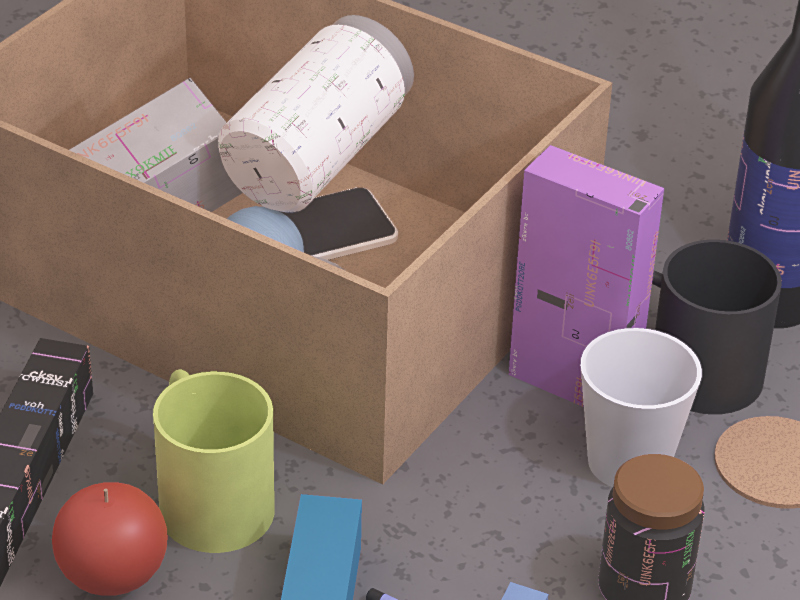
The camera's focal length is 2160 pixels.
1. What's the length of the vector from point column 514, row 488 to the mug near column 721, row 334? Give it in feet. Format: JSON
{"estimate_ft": 0.6}
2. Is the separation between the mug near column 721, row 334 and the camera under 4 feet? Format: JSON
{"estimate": false}
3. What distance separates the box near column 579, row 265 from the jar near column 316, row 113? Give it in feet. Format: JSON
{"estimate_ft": 0.7}
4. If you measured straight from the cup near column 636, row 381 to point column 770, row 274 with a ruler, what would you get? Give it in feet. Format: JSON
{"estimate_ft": 0.4}
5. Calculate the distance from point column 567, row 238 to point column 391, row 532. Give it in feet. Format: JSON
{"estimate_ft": 0.8}
